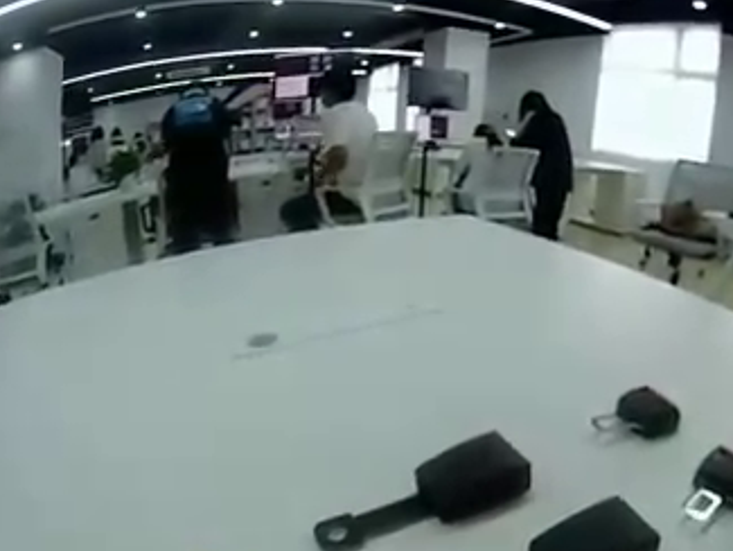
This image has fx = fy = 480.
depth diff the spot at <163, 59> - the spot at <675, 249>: 9 feet
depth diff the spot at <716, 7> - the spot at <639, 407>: 10 feet
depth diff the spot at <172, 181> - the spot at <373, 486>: 8 feet
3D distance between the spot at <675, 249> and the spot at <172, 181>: 10 feet
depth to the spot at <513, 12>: 18 feet
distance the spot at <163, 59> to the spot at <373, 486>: 21 feet
